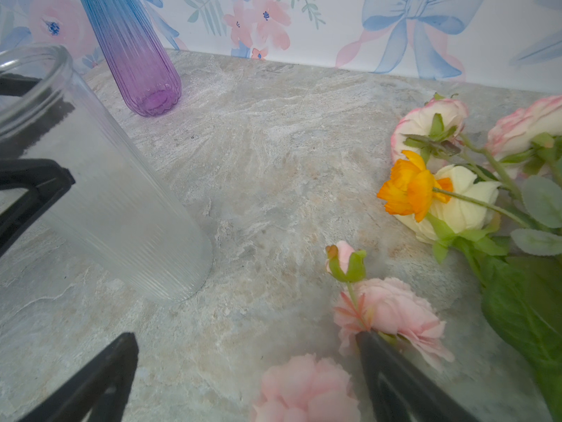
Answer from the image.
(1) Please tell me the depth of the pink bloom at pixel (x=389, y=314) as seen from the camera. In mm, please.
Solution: It's about 174 millimeters away.
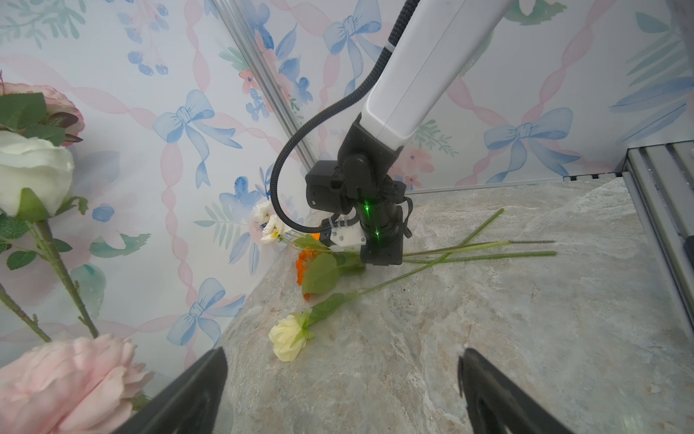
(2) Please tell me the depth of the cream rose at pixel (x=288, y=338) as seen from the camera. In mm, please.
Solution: It's about 436 millimeters away.
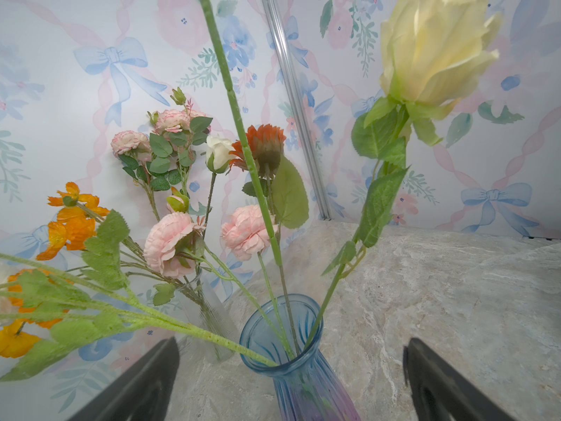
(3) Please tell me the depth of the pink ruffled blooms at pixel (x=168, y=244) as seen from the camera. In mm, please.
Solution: It's about 278 millimeters away.
